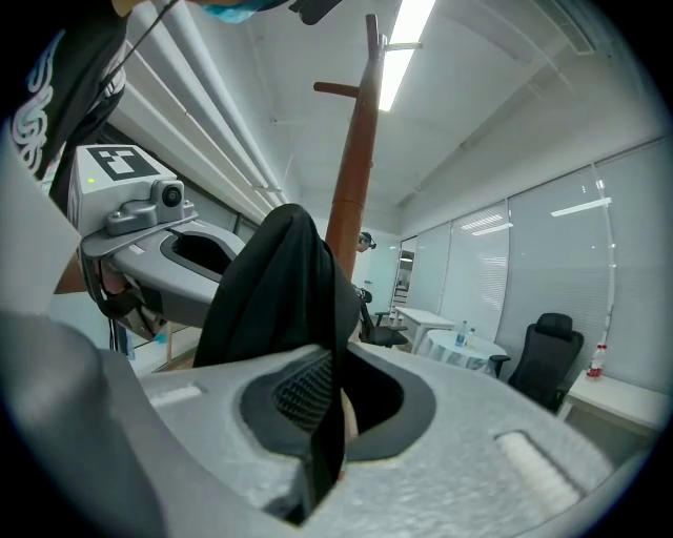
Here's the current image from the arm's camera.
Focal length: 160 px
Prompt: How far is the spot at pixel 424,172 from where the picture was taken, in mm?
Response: 2688 millimeters

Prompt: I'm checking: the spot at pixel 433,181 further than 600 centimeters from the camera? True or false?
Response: False

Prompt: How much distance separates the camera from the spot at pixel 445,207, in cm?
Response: 249.0 centimeters

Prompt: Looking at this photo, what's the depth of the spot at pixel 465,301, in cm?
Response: 181.7 centimeters

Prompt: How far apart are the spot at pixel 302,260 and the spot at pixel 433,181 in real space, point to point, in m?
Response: 3.889 meters

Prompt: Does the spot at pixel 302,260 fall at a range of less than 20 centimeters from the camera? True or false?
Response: True

